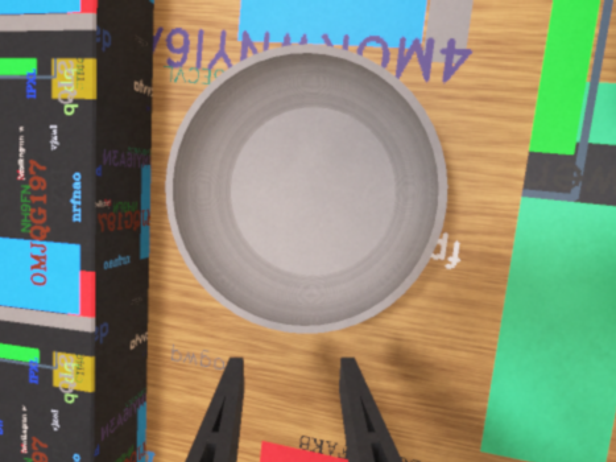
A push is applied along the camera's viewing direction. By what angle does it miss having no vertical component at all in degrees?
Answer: 78
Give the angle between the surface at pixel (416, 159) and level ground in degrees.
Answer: 55
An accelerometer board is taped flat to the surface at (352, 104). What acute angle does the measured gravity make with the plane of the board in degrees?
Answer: 46
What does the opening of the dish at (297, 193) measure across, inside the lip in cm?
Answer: 8.5
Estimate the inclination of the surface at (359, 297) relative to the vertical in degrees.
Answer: 28
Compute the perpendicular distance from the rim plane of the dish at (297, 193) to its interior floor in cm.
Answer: 2.1
